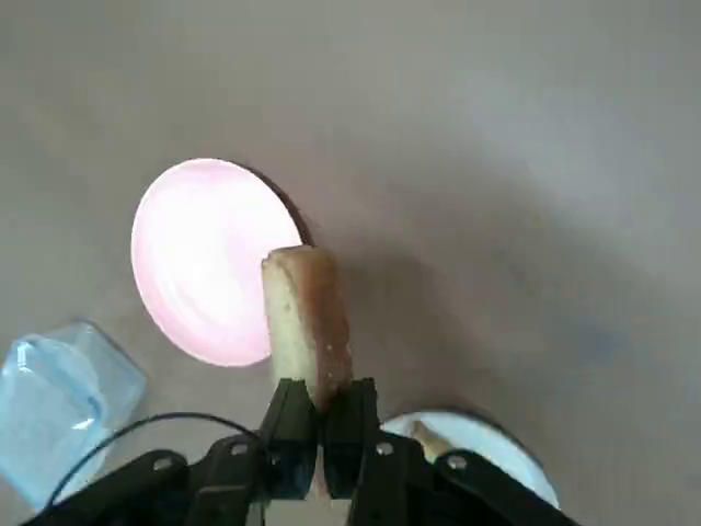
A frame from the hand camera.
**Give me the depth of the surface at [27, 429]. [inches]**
18.4

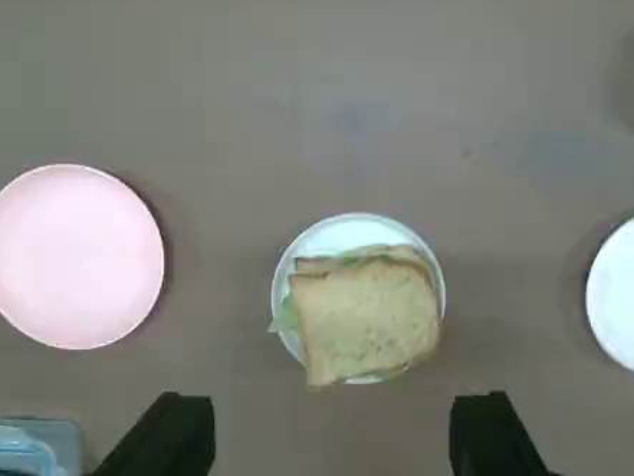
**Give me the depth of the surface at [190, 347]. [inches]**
25.2

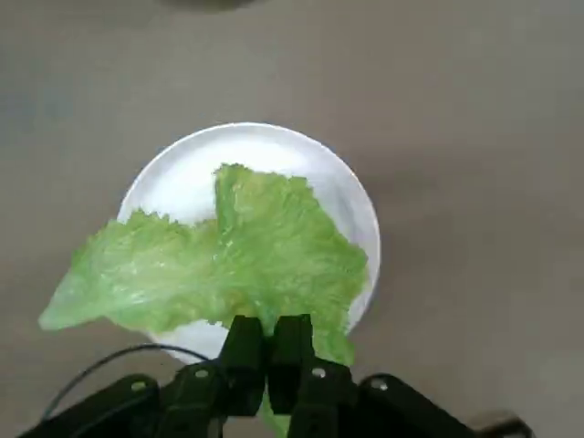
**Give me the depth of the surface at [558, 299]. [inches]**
11.6

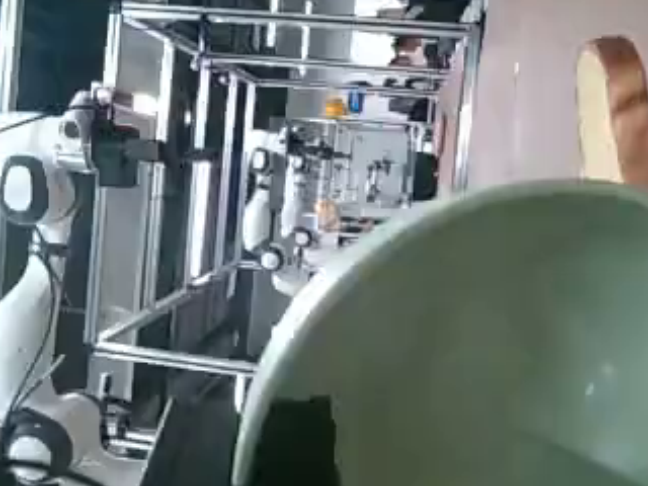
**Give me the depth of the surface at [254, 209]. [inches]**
139.0

